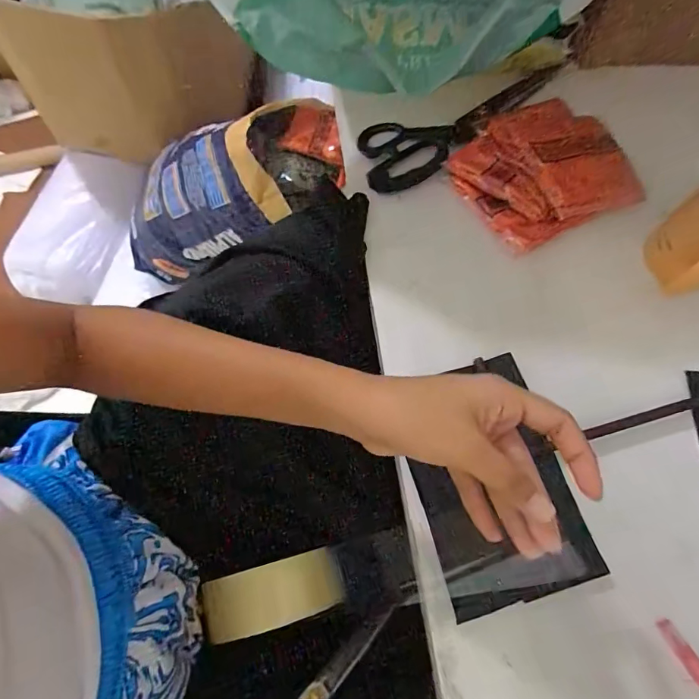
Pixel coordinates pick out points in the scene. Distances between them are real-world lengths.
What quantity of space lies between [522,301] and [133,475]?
0.412 m

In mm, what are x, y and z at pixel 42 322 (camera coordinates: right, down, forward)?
(-189, -17, 272)

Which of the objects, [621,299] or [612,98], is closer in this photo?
[621,299]

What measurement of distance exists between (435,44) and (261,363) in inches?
16.07

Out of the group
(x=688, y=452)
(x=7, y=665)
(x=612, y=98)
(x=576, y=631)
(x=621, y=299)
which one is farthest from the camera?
(x=612, y=98)

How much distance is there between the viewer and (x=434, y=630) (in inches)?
13.16

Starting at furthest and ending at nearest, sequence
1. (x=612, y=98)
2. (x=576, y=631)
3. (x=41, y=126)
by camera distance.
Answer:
(x=41, y=126) > (x=612, y=98) > (x=576, y=631)

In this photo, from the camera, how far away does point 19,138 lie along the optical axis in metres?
1.650

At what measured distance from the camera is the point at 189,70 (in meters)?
1.048

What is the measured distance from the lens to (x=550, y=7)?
0.361 m

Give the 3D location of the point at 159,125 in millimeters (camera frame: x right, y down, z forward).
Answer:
(-527, -622, 1223)

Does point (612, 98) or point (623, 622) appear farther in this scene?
point (612, 98)

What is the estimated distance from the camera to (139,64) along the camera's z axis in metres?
1.039

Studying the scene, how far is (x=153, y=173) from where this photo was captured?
1005 mm

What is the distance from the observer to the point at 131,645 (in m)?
0.306

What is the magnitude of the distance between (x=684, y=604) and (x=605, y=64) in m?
0.593

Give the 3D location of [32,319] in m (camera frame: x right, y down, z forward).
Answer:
(-0.192, -0.018, 0.268)

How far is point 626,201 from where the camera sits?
1.435ft

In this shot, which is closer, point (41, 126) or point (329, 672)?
point (329, 672)

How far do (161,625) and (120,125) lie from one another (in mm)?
1319

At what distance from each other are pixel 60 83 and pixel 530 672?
1488mm

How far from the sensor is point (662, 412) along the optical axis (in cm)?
38.5

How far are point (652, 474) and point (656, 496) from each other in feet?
0.062
